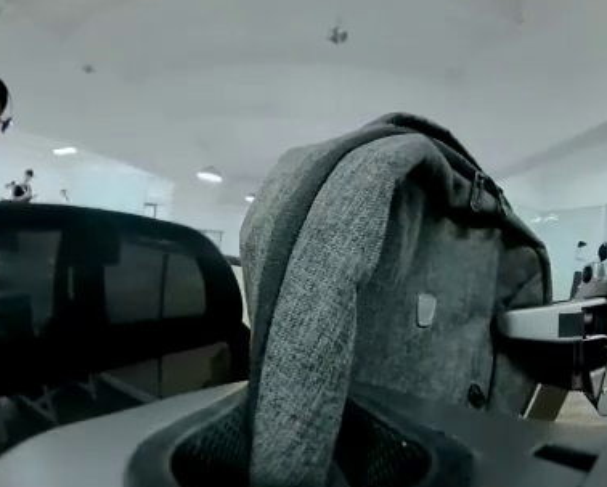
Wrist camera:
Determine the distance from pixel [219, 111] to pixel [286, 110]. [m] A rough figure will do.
approximately 1.4 metres
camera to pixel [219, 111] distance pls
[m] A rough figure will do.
approximately 4.6 metres
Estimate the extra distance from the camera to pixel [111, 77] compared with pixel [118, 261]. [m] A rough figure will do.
approximately 2.9 metres
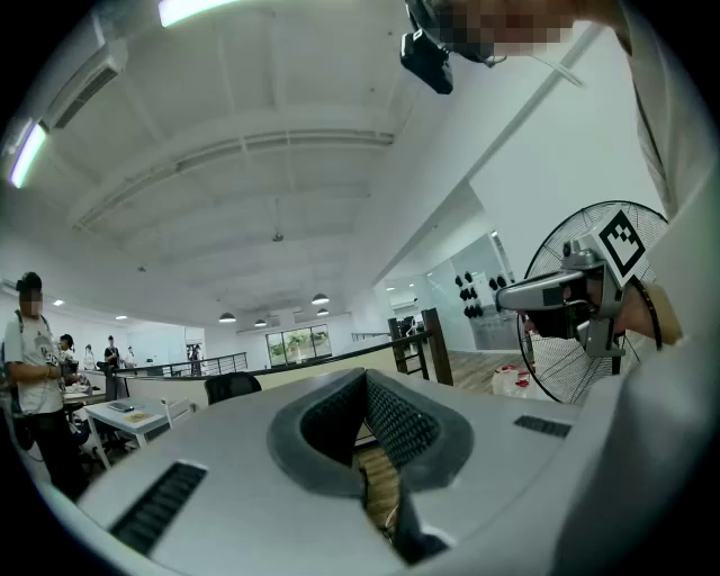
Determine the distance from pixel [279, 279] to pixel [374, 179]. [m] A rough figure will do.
approximately 4.5 metres
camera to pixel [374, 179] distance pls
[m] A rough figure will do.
approximately 2.6 metres
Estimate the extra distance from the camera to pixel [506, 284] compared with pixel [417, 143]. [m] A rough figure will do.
approximately 1.2 metres
